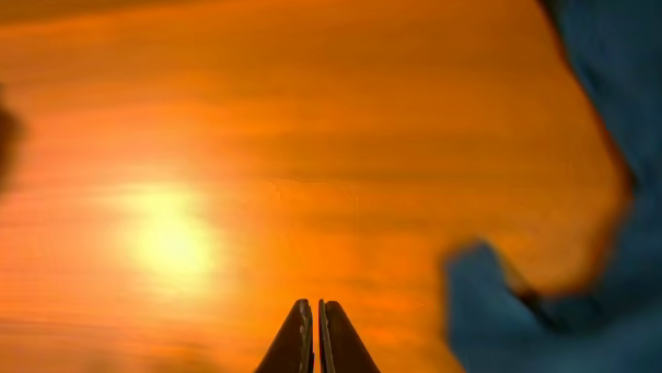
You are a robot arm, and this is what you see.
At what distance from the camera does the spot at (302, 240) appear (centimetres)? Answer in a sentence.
That's 34.9 centimetres.

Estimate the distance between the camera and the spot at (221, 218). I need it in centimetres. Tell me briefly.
Somewhere near 36.7 centimetres.

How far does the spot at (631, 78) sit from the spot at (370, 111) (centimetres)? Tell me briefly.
Roughly 23.1 centimetres in a straight line.

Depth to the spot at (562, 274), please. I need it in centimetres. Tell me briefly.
30.7 centimetres or so.

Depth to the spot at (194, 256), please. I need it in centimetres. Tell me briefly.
36.3 centimetres.

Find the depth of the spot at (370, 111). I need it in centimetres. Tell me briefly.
36.7 centimetres from the camera.

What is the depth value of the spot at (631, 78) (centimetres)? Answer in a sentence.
It's about 31.6 centimetres away.

